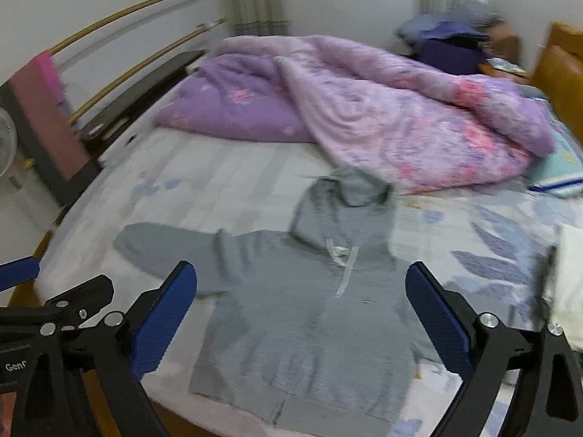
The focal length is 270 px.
Input: Estimate the hood's real width, not how big it looks in the image. Report lengths in inches.
Output: Roughly 10 inches.
Input: Estimate how far the grey zip hoodie at 315,340 lies from the hood at 346,210 in the physical scene. Report lengths in inches.
Output: About 13 inches, straight-line.
Input: Compute the depth of the grey zip hoodie in camera coordinates. Report lengths in inches.
Output: 19 inches or so.
